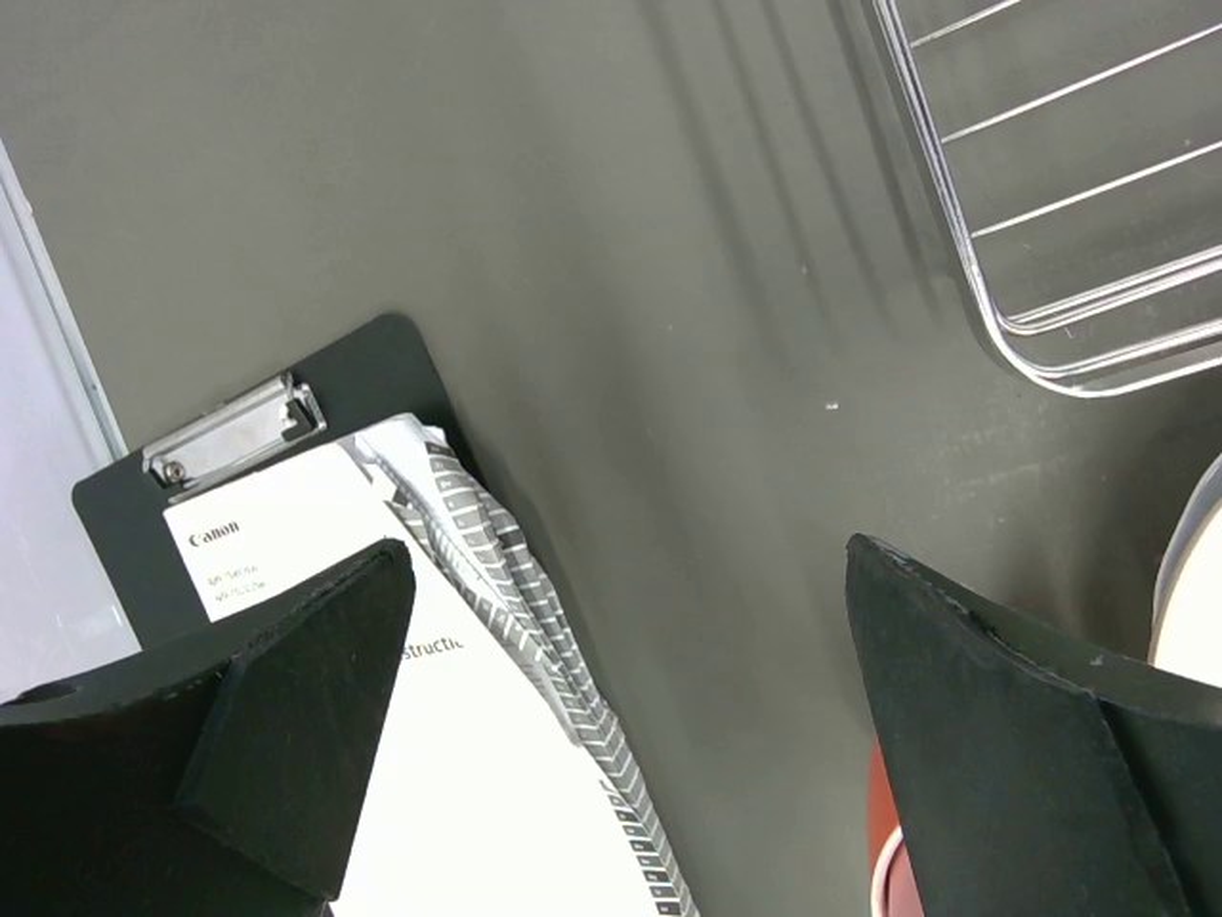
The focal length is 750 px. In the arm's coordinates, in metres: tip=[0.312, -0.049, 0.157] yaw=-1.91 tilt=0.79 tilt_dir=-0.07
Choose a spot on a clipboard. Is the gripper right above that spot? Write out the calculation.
Clipboard: at (375, 373)
Where the gripper would land: (725, 468)
Error right in the image ≈ -0.147 m
Error up in the image ≈ 0.036 m
Image right, in the arm's axes = (cos(yaw), sin(yaw)) = (cos(-1.91), sin(-1.91)) = (-0.333, -0.943)
Image up, in the arm's axes = (-sin(yaw), cos(yaw)) = (0.943, -0.333)
Move = error right × image right + error up × image up = -0.147 × (-0.333, -0.943) + 0.036 × (0.943, -0.333) = (0.083, 0.127) m
Target = tip + move = (0.312, -0.049) + (0.083, 0.127) = (0.395, 0.078) m
Distance to move = √(0.083² + 0.127²) = 0.152 m
Lined up (within 0.02 m)? 0.152 ≥ 0.02, so no
